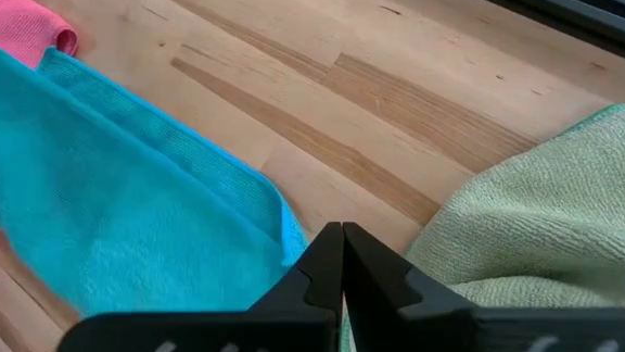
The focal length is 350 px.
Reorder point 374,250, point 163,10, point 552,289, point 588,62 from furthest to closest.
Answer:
1. point 163,10
2. point 588,62
3. point 552,289
4. point 374,250

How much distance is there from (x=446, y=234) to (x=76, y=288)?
0.911 feet

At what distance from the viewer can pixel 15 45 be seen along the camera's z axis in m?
0.291

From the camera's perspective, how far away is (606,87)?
0.658 ft

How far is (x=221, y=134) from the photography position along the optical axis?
259 millimetres

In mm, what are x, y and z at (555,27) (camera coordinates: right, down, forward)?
(146, -89, 210)

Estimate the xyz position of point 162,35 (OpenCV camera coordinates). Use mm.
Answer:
(-121, -113, 281)

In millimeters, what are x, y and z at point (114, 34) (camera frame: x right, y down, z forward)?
(-167, -119, 293)

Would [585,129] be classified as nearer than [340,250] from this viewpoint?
No

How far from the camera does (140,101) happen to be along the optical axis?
0.904 feet

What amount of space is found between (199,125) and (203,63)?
0.159 feet

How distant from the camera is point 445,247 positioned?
7.10 inches

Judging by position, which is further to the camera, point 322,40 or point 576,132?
point 322,40

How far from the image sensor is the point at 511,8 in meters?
0.218

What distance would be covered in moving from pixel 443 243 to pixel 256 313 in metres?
0.164

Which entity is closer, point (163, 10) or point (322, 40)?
point (322, 40)

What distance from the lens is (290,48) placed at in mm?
253

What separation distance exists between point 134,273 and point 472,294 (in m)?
0.235

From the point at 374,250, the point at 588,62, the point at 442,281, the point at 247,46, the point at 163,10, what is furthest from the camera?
the point at 163,10

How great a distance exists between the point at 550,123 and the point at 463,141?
49mm

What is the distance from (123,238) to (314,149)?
16.5 centimetres

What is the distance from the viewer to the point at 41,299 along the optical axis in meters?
0.283

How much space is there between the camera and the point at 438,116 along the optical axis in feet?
0.728
